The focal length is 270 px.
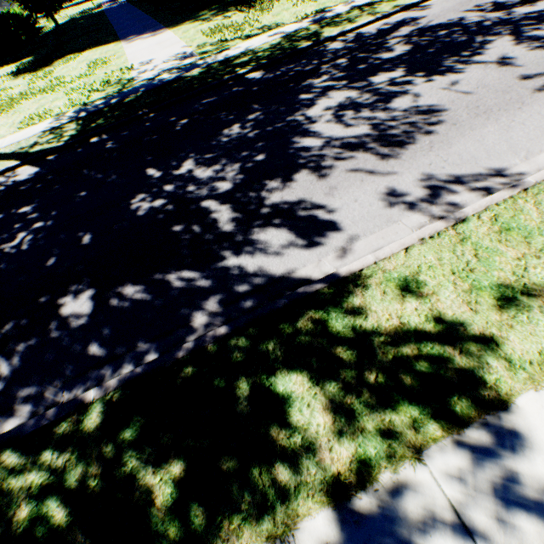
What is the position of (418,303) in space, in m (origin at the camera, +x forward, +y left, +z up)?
(3.21, -1.73, -0.38)

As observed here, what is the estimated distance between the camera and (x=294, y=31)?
10805 millimetres

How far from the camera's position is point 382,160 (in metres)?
5.09

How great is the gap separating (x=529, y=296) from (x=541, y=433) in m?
1.41

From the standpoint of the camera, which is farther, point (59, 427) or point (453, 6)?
point (453, 6)

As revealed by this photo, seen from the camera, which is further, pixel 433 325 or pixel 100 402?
pixel 100 402

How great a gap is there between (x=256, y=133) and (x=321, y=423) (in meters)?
6.43

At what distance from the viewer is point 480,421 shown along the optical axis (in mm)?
2455

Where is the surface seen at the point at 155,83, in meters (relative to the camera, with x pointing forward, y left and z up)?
(10.59, 4.52, 7.33)

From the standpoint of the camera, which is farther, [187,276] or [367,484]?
[187,276]

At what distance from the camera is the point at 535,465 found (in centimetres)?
222

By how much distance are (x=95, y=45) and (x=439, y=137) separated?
81.4 feet

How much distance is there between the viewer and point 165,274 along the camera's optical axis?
14.8 ft

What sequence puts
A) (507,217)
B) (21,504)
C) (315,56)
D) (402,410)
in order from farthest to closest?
1. (315,56)
2. (507,217)
3. (21,504)
4. (402,410)

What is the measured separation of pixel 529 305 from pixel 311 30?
12.3m

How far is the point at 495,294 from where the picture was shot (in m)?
3.09

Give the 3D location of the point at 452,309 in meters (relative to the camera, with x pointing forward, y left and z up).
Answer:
(3.08, -2.05, -0.43)

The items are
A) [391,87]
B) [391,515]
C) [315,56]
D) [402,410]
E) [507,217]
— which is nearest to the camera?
[391,515]

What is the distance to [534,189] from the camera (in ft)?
12.6

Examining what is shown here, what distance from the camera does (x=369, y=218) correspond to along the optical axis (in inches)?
170

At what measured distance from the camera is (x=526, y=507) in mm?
2092

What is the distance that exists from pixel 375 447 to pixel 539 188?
165 inches

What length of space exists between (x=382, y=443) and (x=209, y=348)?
2.13 m
